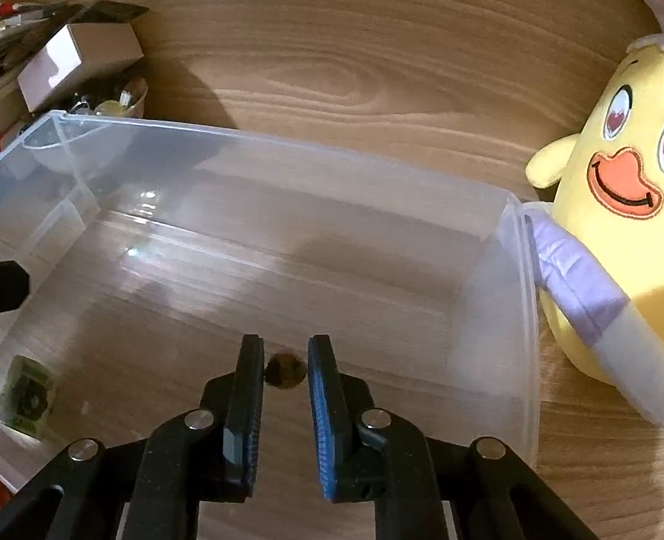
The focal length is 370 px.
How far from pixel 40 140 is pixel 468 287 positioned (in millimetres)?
253

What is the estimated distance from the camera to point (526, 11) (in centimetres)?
16.0

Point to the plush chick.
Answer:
(652, 228)

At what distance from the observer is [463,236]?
167 mm

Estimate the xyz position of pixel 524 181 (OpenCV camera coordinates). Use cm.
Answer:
(14.6, -6.3, 24.8)

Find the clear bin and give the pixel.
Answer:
[517,302]

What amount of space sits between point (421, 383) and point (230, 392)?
0.352 ft

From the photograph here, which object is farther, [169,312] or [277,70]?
[277,70]

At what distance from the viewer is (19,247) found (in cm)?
16.1

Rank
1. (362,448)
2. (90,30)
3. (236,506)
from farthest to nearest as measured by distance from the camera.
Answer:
(90,30), (236,506), (362,448)

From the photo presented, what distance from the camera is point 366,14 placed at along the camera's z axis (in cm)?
19.0

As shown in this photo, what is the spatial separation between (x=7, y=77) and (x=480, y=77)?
0.337 metres

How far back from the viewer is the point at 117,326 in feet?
0.561

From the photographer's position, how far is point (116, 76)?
22.0 cm

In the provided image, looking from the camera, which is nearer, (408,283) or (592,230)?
(592,230)

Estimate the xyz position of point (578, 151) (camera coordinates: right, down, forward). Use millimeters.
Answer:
(136, -61, 163)

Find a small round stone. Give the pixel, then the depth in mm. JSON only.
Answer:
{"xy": [285, 369], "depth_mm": 126}

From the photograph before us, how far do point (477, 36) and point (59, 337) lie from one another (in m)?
0.299

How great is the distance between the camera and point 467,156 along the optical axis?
9.77 inches

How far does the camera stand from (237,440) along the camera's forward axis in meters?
0.072
